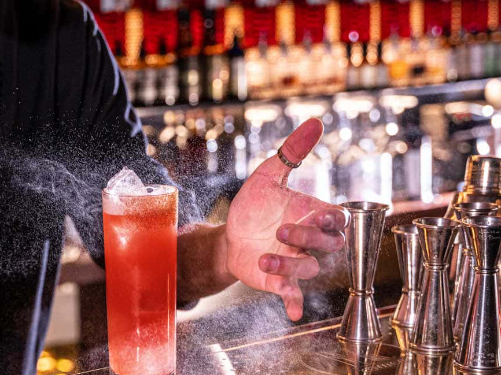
- the tall cocktail glass camera distance: 1.09 meters.
- the tall cocktail glass @ (142, 291) distance from the jigger @ (484, 297): 0.27 meters.
- the jigger @ (484, 297) observed depth: 1.17 meters.
- 3D dist the point at (450, 346) to the point at (70, 191): 0.50 meters.
- point-to-point distance the point at (440, 289)–the point at (1, 364): 0.52 meters.
- more remote of the point at (70, 191) and the point at (450, 346): The point at (70, 191).
